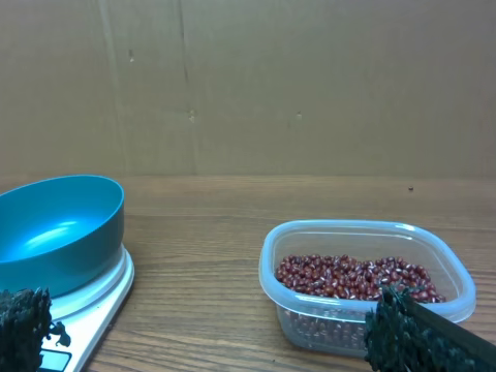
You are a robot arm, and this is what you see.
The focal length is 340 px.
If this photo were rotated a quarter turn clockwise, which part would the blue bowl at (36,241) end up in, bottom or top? Top
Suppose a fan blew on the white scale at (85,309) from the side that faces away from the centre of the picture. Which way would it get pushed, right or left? Right
